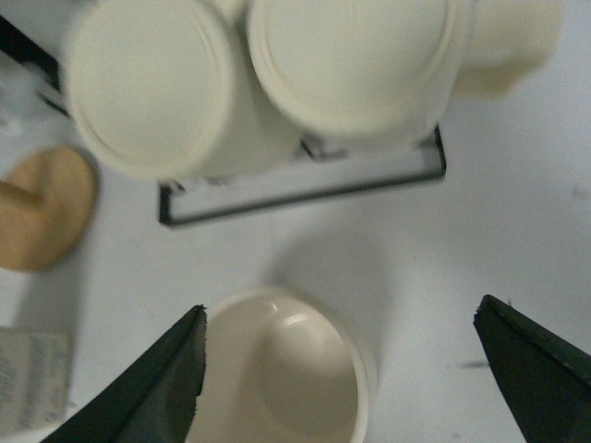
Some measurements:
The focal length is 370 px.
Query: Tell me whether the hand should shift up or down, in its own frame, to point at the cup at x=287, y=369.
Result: down
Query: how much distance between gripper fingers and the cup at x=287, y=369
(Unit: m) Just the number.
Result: 0.165
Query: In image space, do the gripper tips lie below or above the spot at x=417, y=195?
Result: below
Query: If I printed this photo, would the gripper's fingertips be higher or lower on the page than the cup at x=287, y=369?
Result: higher
